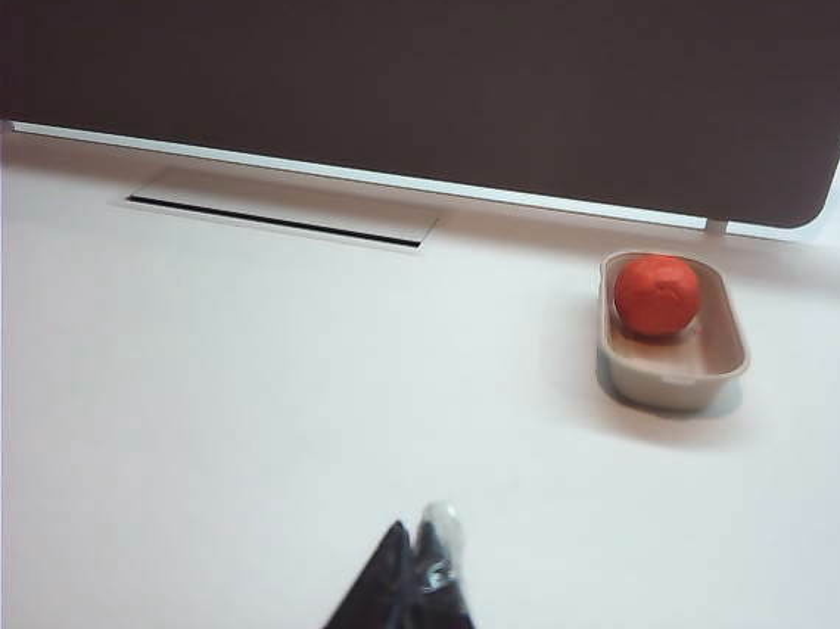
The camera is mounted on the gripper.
Looking at the picture, what's the actual width of the orange, in centimetres? No need to be exact.
=> Around 7 centimeters
